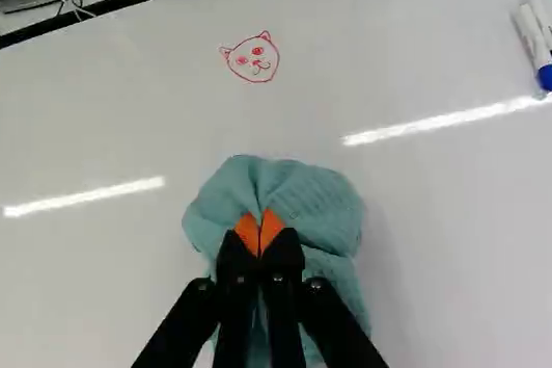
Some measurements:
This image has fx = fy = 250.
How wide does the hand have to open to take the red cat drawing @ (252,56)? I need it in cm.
7.2 centimeters

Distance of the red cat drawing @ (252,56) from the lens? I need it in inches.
14.0 inches

